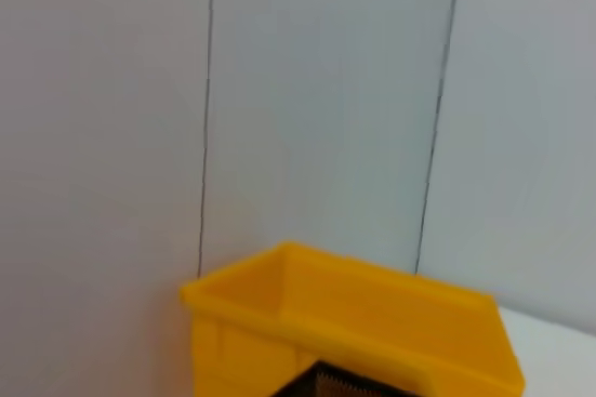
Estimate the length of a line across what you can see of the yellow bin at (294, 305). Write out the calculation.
Actual size ≈ 23.7 cm
Opposite edges: (192, 350), (511, 352)
Size in pixels = √((511 - 192)² + (352 - 350)²) = 319 px
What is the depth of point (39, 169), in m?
0.368
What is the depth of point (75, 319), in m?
0.417
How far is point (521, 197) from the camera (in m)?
0.802
